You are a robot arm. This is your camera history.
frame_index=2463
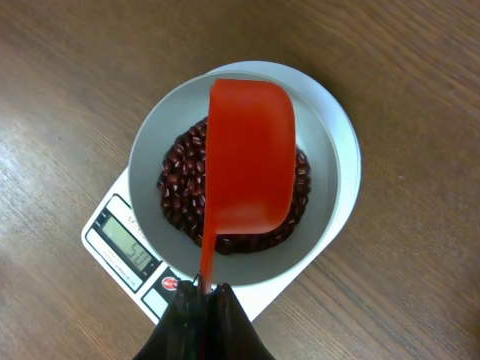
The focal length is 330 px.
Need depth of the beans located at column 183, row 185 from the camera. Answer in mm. The camera is 216 mm from the beans located at column 183, row 185.
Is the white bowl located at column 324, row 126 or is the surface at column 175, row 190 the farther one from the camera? The surface at column 175, row 190.
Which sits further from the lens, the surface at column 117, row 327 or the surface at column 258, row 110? That would be the surface at column 117, row 327.
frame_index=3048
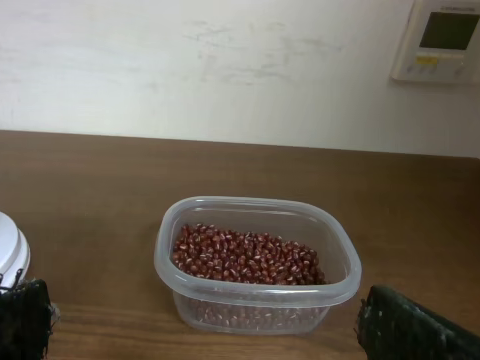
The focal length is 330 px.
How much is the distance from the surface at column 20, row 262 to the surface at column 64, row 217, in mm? Somewhere around 104 mm.
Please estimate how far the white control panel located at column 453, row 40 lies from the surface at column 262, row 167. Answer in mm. I'd say 384 mm.
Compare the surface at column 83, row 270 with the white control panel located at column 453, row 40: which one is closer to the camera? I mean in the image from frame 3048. The surface at column 83, row 270.
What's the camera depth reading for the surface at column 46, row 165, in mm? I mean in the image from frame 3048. The camera is 480 mm from the surface at column 46, row 165.
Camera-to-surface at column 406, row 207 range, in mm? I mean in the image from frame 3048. Somewhere near 493 mm.
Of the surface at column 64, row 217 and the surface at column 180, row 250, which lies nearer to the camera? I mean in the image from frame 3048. It looks like the surface at column 180, row 250 is nearer.
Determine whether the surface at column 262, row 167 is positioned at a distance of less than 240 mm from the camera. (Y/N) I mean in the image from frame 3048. N
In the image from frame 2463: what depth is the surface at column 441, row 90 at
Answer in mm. It's roughly 242 mm from the lens.
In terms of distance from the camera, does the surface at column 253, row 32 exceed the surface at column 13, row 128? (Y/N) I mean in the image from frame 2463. N
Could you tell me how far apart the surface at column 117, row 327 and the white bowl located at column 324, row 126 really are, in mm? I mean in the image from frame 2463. Around 250 mm.
